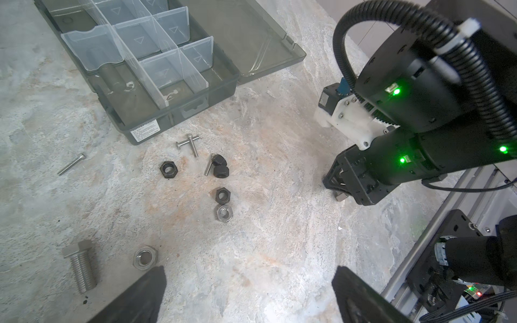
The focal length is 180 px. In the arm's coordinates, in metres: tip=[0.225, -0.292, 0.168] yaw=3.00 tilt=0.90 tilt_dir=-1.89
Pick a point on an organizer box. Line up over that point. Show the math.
Organizer box: pixel (173, 117)
Where the gripper would land: (222, 265)
Offset right in the image ~ -0.082 m
Offset up in the image ~ 0.179 m
Image right, in the arm's axes = (cos(yaw), sin(yaw)) = (cos(3.00), sin(3.00)) = (-0.990, 0.141)
Image up, in the arm's axes = (-sin(yaw), cos(yaw)) = (-0.141, -0.990)
Move = offset right * image right + offset up * image up = -0.082 * (-0.990, 0.141) + 0.179 * (-0.141, -0.990) = (0.056, -0.189) m
Target = tip + move = (0.225, -0.292) + (0.056, -0.189) = (0.281, -0.481) m
Length of the move = sqrt(0.056**2 + (-0.189)**2) = 0.197 m
Lined up already (within 0.02 m)? 0.197 >= 0.02, so no
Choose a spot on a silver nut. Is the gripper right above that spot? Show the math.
Silver nut: pixel (145, 257)
Where the gripper would land: (222, 265)
Offset right in the image ~ -0.092 m
Offset up in the image ~ 0.010 m
Image right, in the arm's axes = (cos(yaw), sin(yaw)) = (cos(3.00), sin(3.00)) = (-0.990, 0.141)
Image up, in the arm's axes = (-sin(yaw), cos(yaw)) = (-0.141, -0.990)
Move = offset right * image right + offset up * image up = -0.092 * (-0.990, 0.141) + 0.010 * (-0.141, -0.990) = (0.090, -0.023) m
Target = tip + move = (0.225, -0.292) + (0.090, -0.023) = (0.315, -0.315) m
Length of the move = sqrt(0.090**2 + (-0.023)**2) = 0.093 m
Lined up (within 0.02 m)? 0.093 >= 0.02, so no
